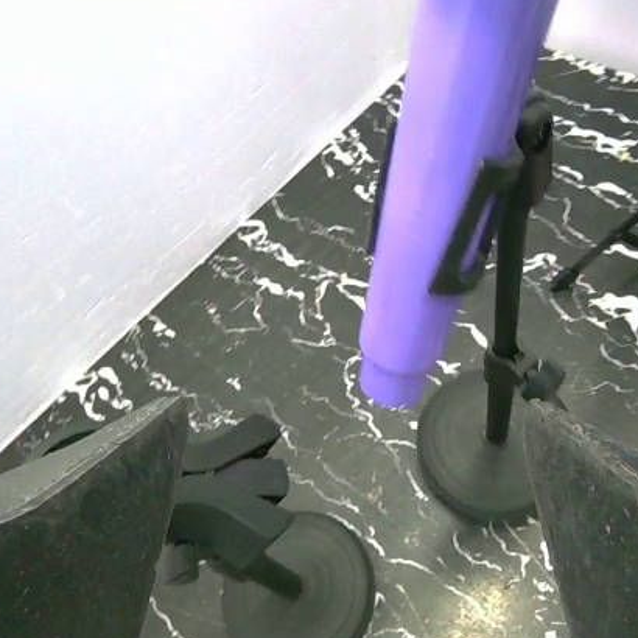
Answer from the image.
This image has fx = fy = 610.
Query: gripper to the round-based stand at (299, 637): go left or go right? Tell me briefly.
Result: Left, I think.
Query: What's the depth of the round-based stand at (299, 637) in this frame (millimetres)? Tell me briefly.
Result: It's about 405 millimeters away.
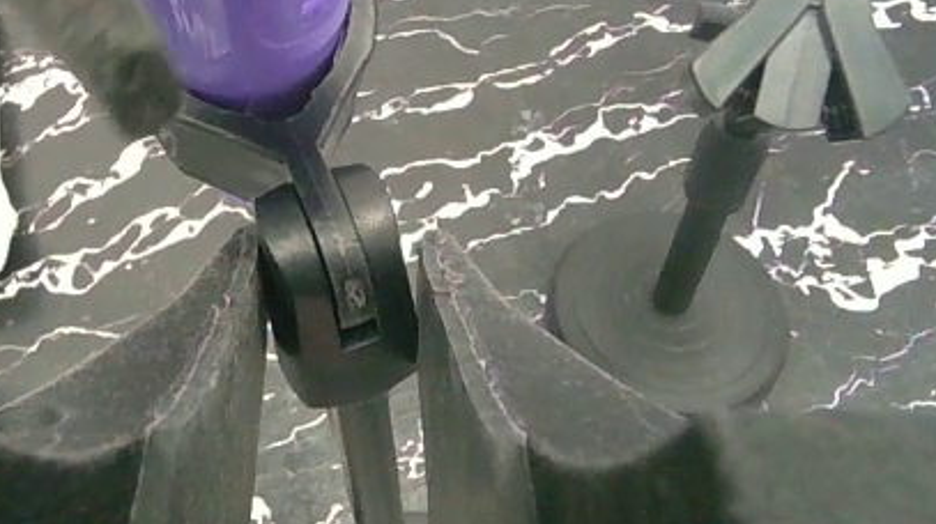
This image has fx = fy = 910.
Query: gripper to the black curved clip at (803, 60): go left or go right? Tell me briefly.
Result: Right, I think.
Query: What's the depth of the black curved clip in this frame (millimetres)? Tell me briefly.
Result: It's about 229 millimeters away.
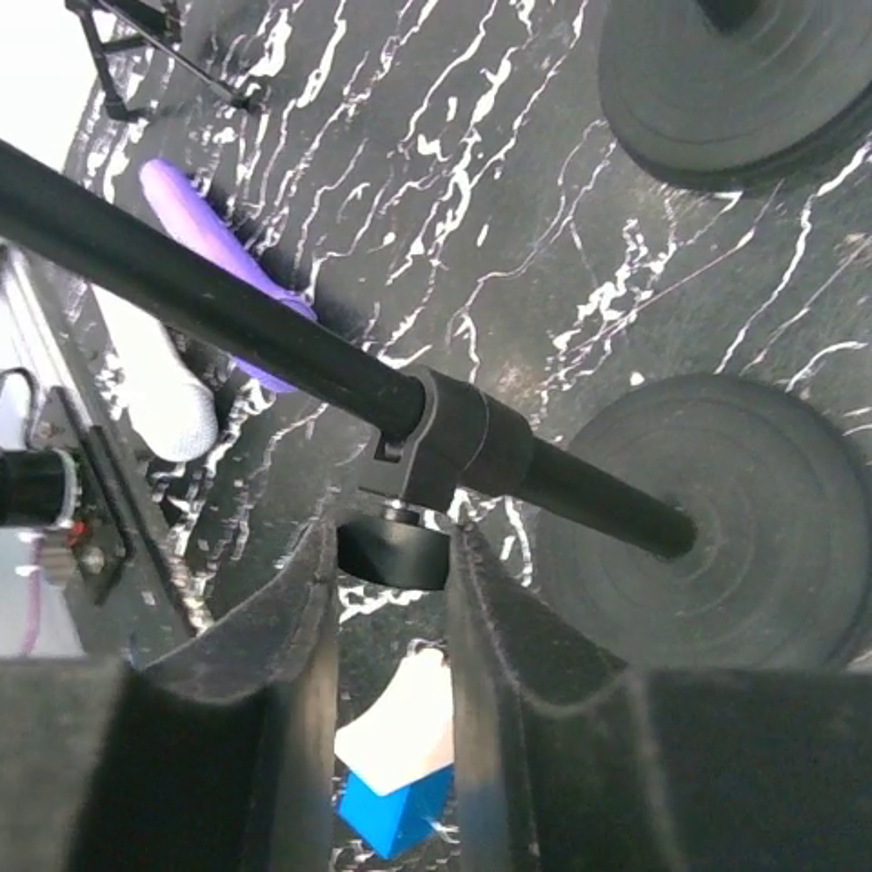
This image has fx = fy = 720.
Query: gripper to the stand at (723, 91): go left or go right? Tell me briefly.
Result: Right, I think.
Query: What's the depth of the stand at (723, 91) in this frame (millimetres)? Tell me briefly.
Result: It's about 239 millimeters away.
